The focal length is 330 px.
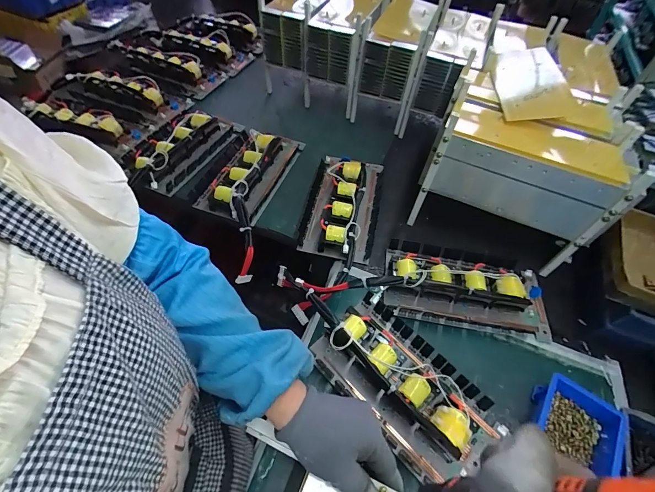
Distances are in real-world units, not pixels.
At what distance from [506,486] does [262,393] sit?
0.194m

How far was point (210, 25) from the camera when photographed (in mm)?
1190

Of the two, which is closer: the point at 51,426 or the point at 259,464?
the point at 51,426

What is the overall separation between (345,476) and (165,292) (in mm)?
224

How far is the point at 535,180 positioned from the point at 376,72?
46.3 centimetres

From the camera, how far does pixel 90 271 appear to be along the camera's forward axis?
192 millimetres

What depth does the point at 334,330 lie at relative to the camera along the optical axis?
480 mm

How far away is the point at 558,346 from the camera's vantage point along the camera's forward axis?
0.570 meters

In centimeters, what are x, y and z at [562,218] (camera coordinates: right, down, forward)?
(40.1, -4.8, 56.4)

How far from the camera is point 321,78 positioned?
0.872 meters

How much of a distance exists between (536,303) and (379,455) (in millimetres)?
451

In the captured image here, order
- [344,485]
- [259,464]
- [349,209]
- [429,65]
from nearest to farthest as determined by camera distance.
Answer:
[344,485] < [259,464] < [349,209] < [429,65]

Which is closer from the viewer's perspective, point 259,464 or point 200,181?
point 259,464

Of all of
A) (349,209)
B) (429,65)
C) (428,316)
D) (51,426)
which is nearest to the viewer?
(51,426)

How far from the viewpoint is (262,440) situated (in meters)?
0.435

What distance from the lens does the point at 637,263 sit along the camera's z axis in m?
0.560

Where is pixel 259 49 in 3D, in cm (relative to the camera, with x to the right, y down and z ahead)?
(-22.6, -65.1, 109.4)

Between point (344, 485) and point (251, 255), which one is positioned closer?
point (344, 485)

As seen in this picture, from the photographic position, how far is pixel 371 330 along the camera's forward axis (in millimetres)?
507

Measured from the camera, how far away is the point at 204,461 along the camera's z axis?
32.8 centimetres

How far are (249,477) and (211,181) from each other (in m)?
0.521

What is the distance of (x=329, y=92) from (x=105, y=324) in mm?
917

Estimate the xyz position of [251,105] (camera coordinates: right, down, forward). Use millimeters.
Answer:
(-223, -411, 962)
